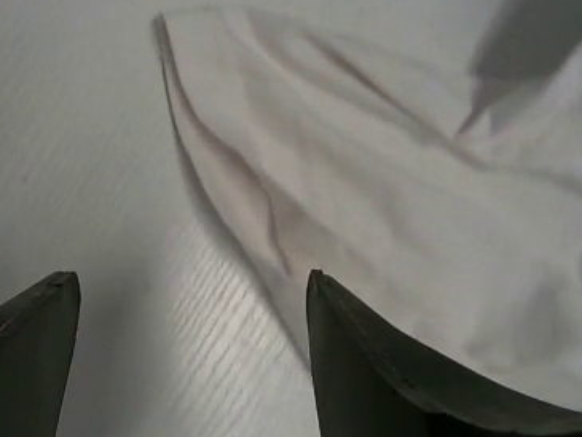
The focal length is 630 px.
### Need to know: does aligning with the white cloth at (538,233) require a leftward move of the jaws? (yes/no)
No.

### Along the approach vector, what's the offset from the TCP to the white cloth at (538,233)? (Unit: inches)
3.9 inches.

